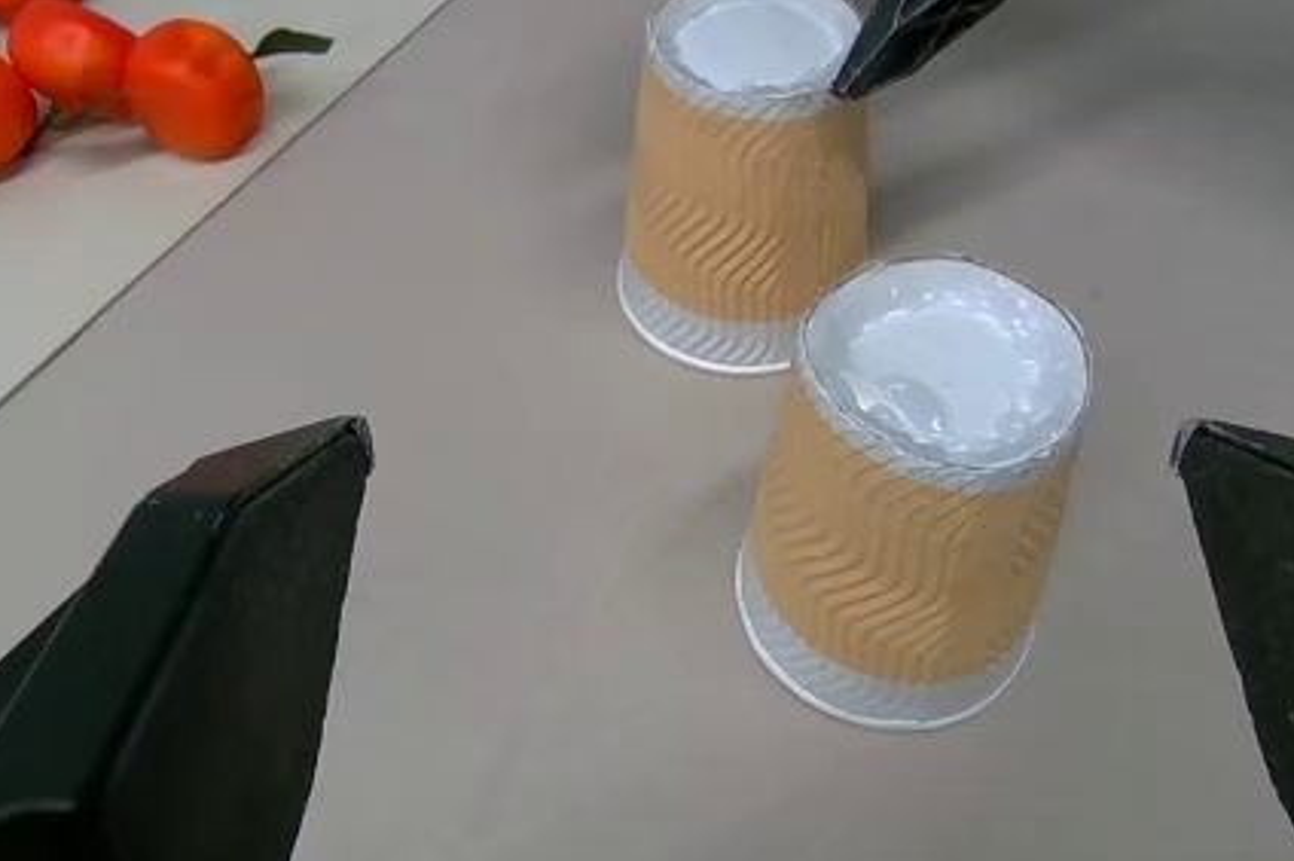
* **the cup at pixel x=895, y=557 measured length:** 10.0 cm.
* **width across the cup at pixel x=895, y=557:** 5.7 cm.
* **the cup at pixel x=895, y=557 range from camera:** 22.2 cm.
